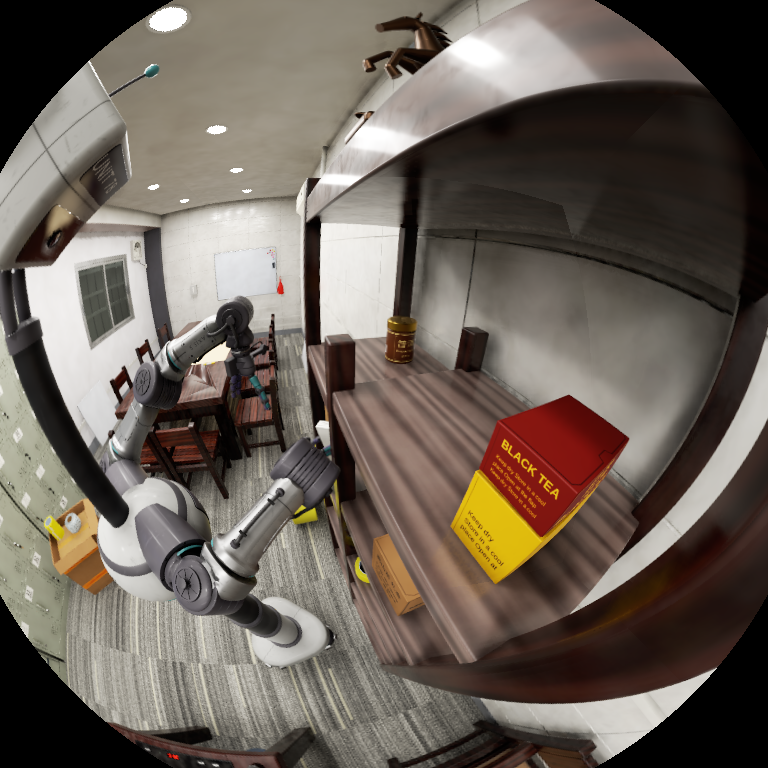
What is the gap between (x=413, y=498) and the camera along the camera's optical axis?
270 millimetres

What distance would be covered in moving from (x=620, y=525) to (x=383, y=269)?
3.681ft

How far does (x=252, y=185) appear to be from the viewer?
2703mm

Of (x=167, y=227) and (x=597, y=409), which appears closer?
(x=597, y=409)

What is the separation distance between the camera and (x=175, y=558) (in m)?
0.22

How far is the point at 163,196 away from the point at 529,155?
14.264 feet

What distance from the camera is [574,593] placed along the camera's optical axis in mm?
150

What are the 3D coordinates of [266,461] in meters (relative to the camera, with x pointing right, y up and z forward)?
(-1.072, -0.707, 2.175)

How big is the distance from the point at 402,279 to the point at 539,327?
467mm

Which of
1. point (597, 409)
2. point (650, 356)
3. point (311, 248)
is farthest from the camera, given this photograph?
point (311, 248)

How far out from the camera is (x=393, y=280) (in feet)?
3.22

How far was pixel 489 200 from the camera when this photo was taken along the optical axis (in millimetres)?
213

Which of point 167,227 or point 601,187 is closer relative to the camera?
point 601,187

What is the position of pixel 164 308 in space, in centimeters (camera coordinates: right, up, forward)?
(-421.6, 145.0, 369.1)

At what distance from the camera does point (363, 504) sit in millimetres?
611

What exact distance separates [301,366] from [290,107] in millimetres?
3360

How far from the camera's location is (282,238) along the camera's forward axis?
415.4 cm

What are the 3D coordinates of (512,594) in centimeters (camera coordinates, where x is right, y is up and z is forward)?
(11.7, -19.1, 16.6)

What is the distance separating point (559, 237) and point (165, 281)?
5.75 meters

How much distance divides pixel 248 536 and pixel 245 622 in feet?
2.11

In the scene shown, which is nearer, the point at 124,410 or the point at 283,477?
the point at 283,477

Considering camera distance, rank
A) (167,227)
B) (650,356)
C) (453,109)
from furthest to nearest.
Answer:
(167,227), (650,356), (453,109)

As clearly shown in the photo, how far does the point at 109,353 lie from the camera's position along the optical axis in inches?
87.98
